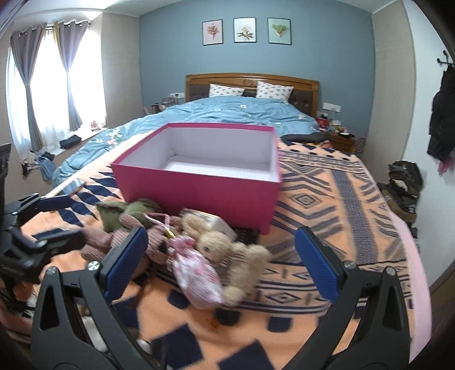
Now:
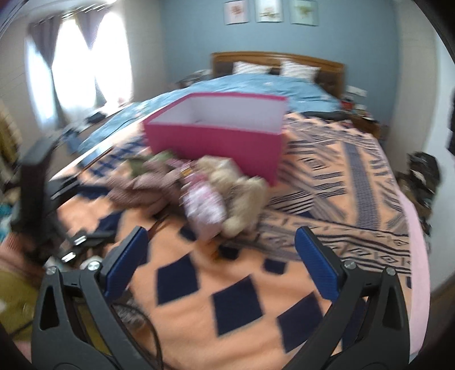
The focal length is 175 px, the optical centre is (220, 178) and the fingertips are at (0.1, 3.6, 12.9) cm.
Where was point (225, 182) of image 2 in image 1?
[219, 249]
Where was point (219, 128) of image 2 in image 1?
[204, 176]
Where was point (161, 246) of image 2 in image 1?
[152, 313]
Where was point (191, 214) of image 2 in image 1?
[184, 287]
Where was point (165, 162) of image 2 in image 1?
[143, 215]
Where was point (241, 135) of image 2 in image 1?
[231, 183]
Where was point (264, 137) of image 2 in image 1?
[258, 184]
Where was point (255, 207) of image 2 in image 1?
[256, 274]
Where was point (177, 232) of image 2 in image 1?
[167, 296]
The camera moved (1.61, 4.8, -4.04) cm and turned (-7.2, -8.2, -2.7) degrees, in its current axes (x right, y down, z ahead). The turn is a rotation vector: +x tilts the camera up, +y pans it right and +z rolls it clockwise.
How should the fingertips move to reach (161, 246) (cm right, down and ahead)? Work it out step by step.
Match in image 1: (152, 313)
Lens distortion: too large to triangulate
Depth by eye ≈ 23.1 cm
Right of the camera ≈ -8.6 cm
Down from the camera ≈ 9.8 cm
From the fingertips = (right, down, depth) − fingertips = (-8.6, 9.8, 23.1) − (0.1, 3.6, 12.9) = (-8.7, 6.2, 10.2) cm
If I closed now, would that point be between the fingertips? no
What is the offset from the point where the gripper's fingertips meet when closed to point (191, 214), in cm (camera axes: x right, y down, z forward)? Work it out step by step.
Match in image 1: (184, 287)
Lens distortion: too large to triangulate
Depth by eye ≈ 21.2 cm
Right of the camera ≈ -3.6 cm
Down from the camera ≈ 4.5 cm
From the fingertips = (right, down, depth) − fingertips = (-3.6, 4.5, 21.2) − (0.1, 3.6, 12.9) = (-3.7, 0.9, 8.3) cm
If I closed now, would that point be between the fingertips? no
